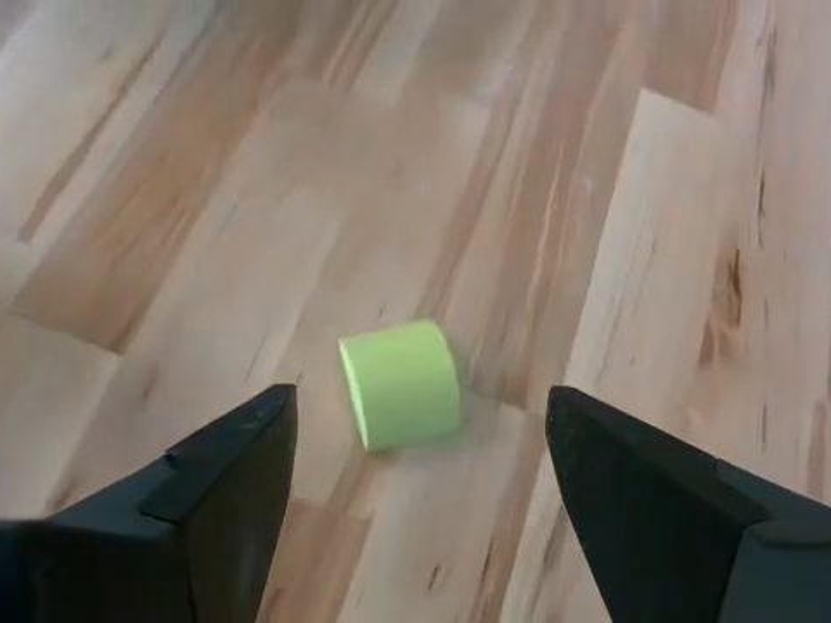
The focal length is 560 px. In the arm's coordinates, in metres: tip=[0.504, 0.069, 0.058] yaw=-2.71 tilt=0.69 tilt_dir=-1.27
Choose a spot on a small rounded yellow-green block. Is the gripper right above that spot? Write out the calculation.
Small rounded yellow-green block: pixel (399, 385)
Spot straight below the gripper: (395, 447)
Gap right in the picture ≈ 0.000 m
Gap up in the picture ≈ 0.017 m
Picture right, in the arm's axes = (cos(yaw), sin(yaw)) = (cos(-2.71), sin(-2.71)) = (-0.908, -0.418)
Picture up, in the arm's axes = (-sin(yaw), cos(yaw)) = (0.418, -0.908)
Move = gap right · picture right + gap up · picture up = 0.000 · (-0.908, -0.418) + 0.017 · (0.418, -0.908) = (0.007, -0.015) m
Target = tip + move = (0.504, 0.069) + (0.007, -0.015) = (0.511, 0.054) m
Length of the move = √(0.007² + (-0.015)²) = 0.017 m
Lined up (within 0.02 m)? 0.017 < 0.02, so yes
